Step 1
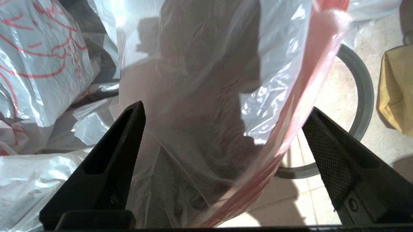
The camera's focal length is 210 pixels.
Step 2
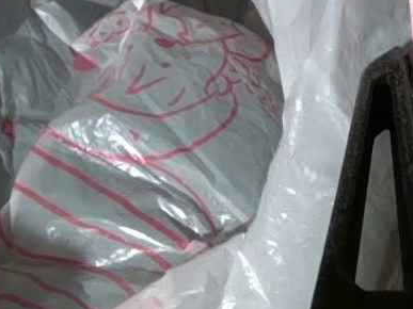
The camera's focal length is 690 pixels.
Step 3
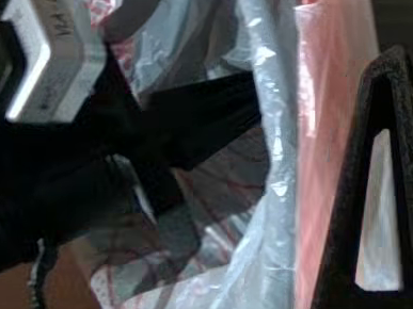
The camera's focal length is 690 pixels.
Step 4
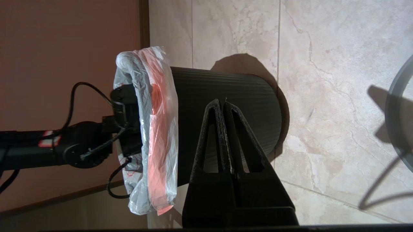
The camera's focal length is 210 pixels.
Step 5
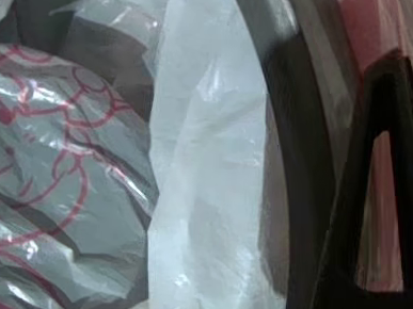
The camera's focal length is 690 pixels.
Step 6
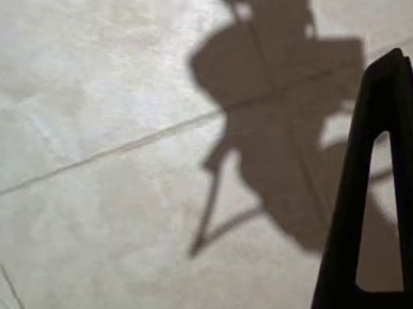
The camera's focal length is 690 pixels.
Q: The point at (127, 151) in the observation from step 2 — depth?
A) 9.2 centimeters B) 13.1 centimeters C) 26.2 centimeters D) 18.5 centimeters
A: C) 26.2 centimeters
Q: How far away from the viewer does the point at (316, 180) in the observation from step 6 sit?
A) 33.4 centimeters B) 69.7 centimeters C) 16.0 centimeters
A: B) 69.7 centimeters
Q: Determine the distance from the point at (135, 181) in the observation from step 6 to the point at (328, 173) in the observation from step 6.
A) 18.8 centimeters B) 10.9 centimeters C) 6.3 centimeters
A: A) 18.8 centimeters
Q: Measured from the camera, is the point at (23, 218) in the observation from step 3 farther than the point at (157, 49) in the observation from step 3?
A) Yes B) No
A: B) No
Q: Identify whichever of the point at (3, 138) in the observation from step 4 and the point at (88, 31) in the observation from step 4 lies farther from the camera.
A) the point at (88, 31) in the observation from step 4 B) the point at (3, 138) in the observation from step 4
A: A) the point at (88, 31) in the observation from step 4
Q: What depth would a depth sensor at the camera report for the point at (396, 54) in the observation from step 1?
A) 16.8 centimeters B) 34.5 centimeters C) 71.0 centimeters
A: B) 34.5 centimeters
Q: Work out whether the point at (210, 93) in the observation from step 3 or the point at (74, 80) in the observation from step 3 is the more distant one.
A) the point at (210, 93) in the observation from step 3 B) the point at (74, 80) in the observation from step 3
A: A) the point at (210, 93) in the observation from step 3
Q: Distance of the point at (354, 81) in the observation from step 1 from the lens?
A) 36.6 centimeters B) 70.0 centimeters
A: A) 36.6 centimeters
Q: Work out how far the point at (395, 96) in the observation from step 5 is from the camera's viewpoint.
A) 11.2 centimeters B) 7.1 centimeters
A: A) 11.2 centimeters
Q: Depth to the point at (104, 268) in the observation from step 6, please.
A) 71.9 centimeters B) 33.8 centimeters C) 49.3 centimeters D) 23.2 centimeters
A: A) 71.9 centimeters
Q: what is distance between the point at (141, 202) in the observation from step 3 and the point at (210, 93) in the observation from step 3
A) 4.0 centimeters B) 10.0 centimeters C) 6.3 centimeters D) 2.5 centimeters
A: C) 6.3 centimeters
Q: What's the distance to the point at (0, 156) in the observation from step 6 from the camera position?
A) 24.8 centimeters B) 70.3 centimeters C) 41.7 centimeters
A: B) 70.3 centimeters
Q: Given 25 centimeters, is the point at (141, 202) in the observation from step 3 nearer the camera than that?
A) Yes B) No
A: B) No
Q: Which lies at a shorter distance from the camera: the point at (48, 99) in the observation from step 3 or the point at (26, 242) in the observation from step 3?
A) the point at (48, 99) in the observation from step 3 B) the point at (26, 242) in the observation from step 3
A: A) the point at (48, 99) in the observation from step 3
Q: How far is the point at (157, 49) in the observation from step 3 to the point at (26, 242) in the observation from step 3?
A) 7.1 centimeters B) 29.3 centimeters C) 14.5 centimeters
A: C) 14.5 centimeters
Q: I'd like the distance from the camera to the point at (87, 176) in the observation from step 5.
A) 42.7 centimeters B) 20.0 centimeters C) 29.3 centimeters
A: C) 29.3 centimeters
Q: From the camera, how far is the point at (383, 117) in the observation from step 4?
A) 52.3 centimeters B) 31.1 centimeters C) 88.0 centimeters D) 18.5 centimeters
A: B) 31.1 centimeters
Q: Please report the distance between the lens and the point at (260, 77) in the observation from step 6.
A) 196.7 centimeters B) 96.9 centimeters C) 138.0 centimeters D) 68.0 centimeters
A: D) 68.0 centimeters
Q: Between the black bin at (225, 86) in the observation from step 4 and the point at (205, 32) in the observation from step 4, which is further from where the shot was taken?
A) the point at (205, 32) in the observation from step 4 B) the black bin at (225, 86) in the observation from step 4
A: A) the point at (205, 32) in the observation from step 4
